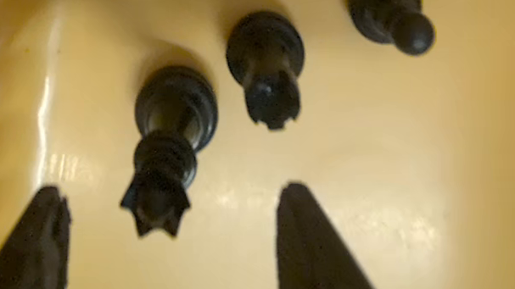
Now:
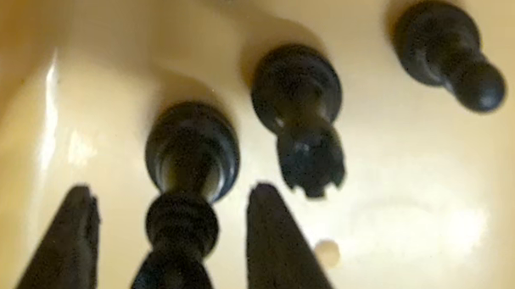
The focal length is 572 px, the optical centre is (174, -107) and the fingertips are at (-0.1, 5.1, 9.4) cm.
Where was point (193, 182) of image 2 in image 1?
[176, 126]
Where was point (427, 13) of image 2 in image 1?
out of view
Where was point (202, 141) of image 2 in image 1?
[184, 96]
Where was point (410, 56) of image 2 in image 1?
[360, 16]
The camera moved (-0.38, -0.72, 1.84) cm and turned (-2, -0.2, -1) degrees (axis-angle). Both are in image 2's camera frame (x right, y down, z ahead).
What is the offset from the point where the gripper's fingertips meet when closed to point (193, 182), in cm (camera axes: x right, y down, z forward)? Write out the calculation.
Match in image 1: (176, 126)
Lens distortion: small
With the camera's turn undone = (176, 126) rotated by (2, 0.2, 1) degrees = (174, 103)
Disparity in y = 103 - 182 = -79 px
Pixels from centre = 103 - (-107) = 210 px
Depth = (focal length * move down - pixels from centre * move ahead) / disparity = (572 * (-0.72) - 210 * 1.84) / (-79) = (-411.84 - 386.4) / (-79) = -798.24 / (-79) = 10.1 cm
Right of the camera: about 0.3 cm
Down from the camera: about 4.8 cm
Offset = (right, down, depth) - fingertips = (0.3, 4.8, 10.1) - (-0.1, 5.1, 9.4) = (0.4, -0.3, 0.7) cm
Between the fingers? maybe
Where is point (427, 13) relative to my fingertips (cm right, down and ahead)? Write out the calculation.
Match in image 1: out of view, so can't triangulate
Depth: about 11.1 cm
Right of the camera = (x - centre x) * depth / focal length = (427 - 174) * 11.1 / 572 = 4.9 cm
Down from the camera = (y - centre y) * depth / focal length = (13 - (-107)) * 11.1 / 572 = 2.3 cm
Offset = (right, down, depth) - fingertips = (4.9, 2.3, 11.1) - (-0.1, 5.1, 9.4) = (5.0, -2.8, 1.7) cm
Between the fingers? no
